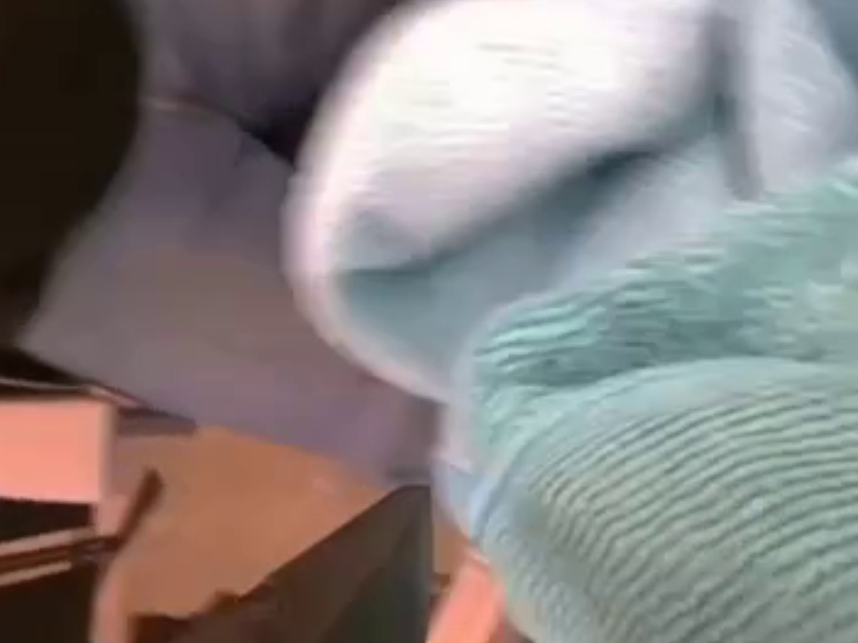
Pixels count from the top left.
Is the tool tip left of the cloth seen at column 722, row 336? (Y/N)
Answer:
Y
